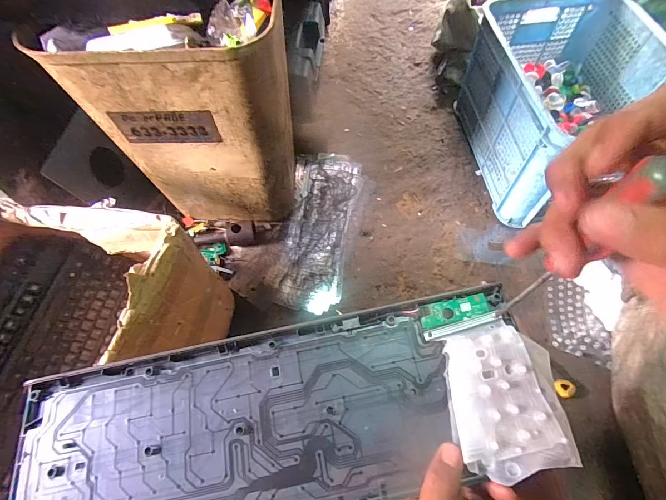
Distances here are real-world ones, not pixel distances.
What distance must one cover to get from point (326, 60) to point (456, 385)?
3.856ft

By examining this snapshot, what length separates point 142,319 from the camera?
0.44 m

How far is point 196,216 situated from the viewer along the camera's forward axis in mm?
883

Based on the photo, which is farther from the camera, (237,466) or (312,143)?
(312,143)

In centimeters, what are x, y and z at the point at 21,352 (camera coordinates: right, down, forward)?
(-46.4, 15.2, 51.3)

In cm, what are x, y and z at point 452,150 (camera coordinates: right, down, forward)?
(34.9, -28.9, 100.0)

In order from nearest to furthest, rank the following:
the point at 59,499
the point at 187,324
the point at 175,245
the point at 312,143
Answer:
1. the point at 59,499
2. the point at 175,245
3. the point at 187,324
4. the point at 312,143

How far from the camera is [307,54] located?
99.5cm

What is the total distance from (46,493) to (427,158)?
99.9cm

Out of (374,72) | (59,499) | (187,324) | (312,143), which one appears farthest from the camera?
(374,72)

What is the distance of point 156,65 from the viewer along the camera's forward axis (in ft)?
1.57

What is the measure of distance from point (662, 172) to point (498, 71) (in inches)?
31.99

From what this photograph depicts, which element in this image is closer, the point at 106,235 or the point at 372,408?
the point at 372,408

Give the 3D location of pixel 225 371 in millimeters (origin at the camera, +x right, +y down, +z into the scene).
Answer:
(-97, 109, 309)

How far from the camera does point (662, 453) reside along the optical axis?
0.51 m

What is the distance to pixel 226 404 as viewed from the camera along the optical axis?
0.30 meters

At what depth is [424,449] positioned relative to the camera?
27.7 cm

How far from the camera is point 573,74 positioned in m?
0.96

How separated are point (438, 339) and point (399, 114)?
924 mm

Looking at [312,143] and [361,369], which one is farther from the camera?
[312,143]

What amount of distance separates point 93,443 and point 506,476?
13.03 inches

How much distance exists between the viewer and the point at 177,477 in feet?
0.90

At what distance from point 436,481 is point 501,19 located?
1.02 metres
